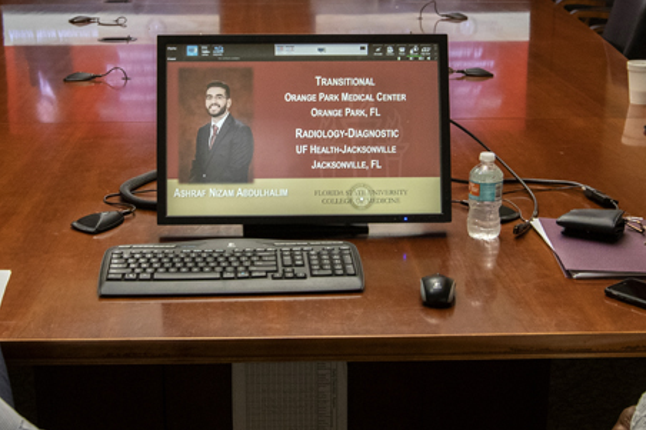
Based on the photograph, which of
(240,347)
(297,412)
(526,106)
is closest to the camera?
(240,347)

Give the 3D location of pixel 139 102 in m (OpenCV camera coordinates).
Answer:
(-0.53, -0.33, 2.65)

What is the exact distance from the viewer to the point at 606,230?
1.68 m

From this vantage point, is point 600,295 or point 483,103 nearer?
point 600,295

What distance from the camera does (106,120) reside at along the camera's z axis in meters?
2.45

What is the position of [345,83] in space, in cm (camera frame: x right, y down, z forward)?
(4, -24, 168)

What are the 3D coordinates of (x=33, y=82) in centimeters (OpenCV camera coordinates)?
(-92, -42, 288)

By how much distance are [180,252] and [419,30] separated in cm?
249

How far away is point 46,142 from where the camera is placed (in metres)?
2.26

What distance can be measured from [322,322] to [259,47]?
533 millimetres

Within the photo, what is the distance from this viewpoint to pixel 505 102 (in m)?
2.68

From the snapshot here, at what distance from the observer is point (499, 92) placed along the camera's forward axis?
280 cm

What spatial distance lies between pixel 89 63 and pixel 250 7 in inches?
59.6

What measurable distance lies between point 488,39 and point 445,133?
7.03ft

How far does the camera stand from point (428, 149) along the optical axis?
169 cm

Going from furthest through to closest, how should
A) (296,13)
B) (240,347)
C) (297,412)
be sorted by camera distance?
(296,13)
(297,412)
(240,347)

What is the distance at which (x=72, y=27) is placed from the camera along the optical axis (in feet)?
12.7

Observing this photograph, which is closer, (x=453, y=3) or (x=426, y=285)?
(x=426, y=285)

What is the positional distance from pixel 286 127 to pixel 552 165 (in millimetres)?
739

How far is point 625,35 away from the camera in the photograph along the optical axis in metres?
3.67

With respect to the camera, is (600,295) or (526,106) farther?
(526,106)

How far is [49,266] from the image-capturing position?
62.3 inches

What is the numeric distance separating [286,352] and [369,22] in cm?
289
